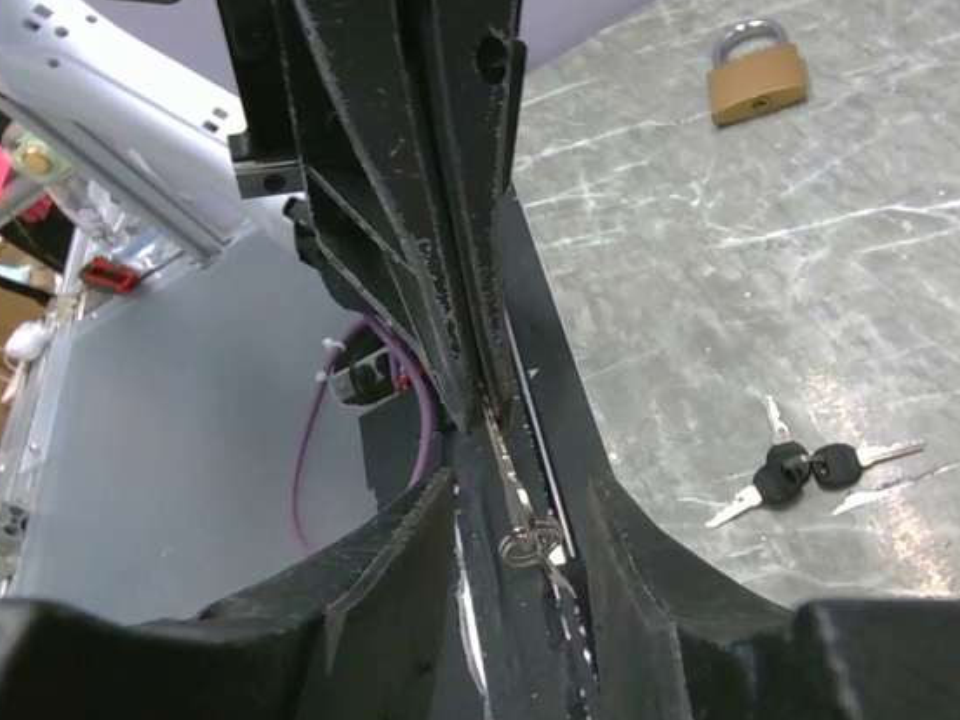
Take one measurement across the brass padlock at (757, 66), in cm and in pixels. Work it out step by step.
Real span ≈ 6.3 cm
Edges: (709, 83), (796, 54)
Span in pixels = √((796 - 709)² + (83 - 54)²) = 92 px
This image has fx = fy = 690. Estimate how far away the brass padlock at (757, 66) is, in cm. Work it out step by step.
Distance from the camera = focal length · real span / span in pixels = 690 · 6.3 / 92 = 47.2 cm
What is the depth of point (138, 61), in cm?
38.8
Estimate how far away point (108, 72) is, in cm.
38.0
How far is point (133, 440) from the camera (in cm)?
62.9
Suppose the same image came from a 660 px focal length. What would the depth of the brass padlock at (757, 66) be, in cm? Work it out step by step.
Distance from the camera = focal length · real span / span in pixels = 660 · 6.3 / 92 = 45.2 cm
